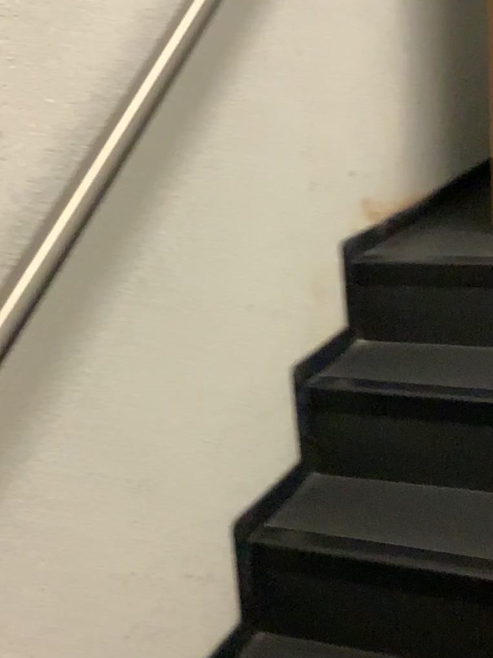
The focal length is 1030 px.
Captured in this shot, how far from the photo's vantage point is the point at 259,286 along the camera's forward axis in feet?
5.67

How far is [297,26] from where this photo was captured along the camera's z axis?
1806 mm

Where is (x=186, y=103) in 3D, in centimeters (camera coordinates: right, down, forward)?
(-9, -34, 154)

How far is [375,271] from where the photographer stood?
78.5 inches

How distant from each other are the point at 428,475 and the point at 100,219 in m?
0.77

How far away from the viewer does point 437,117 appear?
2.32 meters

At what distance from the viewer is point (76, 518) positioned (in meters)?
1.27

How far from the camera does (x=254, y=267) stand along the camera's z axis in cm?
171

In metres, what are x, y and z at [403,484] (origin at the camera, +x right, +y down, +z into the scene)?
(0.28, 0.27, 1.80)

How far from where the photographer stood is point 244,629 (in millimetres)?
1679

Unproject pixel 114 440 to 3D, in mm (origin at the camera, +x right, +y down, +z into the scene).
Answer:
(-170, 144, 1333)

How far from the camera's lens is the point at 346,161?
2.01m

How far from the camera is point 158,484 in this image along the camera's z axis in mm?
1456
